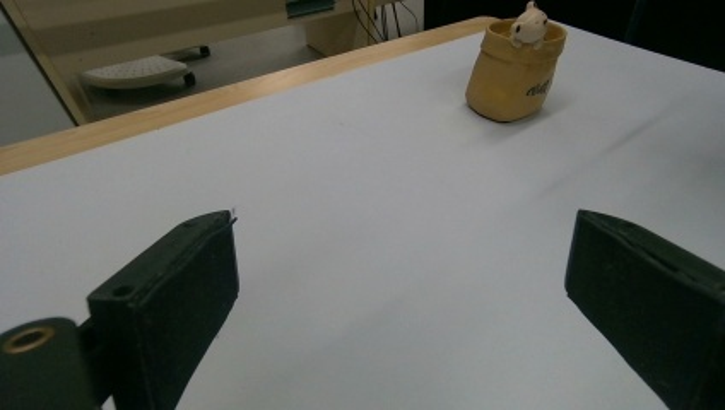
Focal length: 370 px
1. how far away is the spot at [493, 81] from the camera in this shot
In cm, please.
34.9 cm
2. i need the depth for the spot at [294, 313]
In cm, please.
21.7 cm
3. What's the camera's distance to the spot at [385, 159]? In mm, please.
325 mm
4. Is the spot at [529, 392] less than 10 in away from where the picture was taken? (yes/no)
Yes
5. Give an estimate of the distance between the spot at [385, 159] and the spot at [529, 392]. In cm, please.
20.4 cm
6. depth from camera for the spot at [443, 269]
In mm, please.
240 mm
